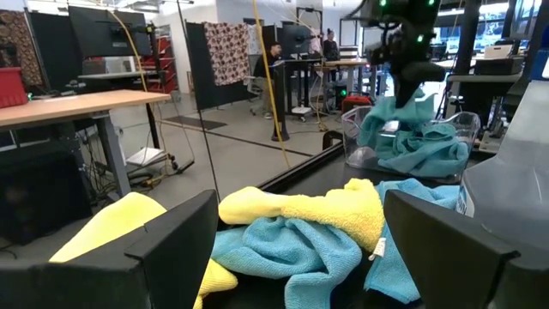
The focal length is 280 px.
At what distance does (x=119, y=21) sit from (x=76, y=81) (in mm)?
679

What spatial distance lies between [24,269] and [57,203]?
2.42 m

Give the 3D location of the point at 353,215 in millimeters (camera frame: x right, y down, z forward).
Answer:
(88, 66, 316)

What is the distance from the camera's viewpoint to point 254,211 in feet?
1.22

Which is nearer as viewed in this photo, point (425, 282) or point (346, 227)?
point (425, 282)

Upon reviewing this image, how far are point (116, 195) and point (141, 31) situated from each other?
4.405 ft

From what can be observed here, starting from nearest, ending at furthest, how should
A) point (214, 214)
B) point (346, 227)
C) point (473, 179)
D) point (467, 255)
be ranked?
point (467, 255) → point (214, 214) → point (473, 179) → point (346, 227)

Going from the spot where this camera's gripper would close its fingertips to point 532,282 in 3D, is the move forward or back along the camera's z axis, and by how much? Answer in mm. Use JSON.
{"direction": "back", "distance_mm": 58}

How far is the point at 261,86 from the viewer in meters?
4.97

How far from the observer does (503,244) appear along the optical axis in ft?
0.21

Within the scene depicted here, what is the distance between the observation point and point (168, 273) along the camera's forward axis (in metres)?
0.07

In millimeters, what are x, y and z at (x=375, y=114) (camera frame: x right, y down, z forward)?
(200, -87, 562)

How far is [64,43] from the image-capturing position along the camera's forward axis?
3220 mm

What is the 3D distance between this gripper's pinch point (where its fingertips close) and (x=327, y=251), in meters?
0.19

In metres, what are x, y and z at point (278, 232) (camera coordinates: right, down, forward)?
(0.002, 0.091, 0.338)

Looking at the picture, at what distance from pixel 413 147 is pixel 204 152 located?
2.99 metres

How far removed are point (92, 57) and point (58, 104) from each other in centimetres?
76.6

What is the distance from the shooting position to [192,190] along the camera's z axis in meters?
2.44

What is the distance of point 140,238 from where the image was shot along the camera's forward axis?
0.07 metres

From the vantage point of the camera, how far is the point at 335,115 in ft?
14.63

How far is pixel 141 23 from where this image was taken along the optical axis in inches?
89.94

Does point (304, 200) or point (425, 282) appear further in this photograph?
point (304, 200)

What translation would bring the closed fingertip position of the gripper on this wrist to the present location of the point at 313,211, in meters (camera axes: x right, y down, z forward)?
(0.033, 0.044, 0.215)

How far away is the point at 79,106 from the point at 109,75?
88.9cm

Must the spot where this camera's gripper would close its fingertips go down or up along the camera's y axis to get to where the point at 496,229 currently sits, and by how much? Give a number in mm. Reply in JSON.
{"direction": "down", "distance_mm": 39}

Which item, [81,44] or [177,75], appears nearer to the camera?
[81,44]

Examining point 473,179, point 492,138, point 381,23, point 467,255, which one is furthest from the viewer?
point 492,138
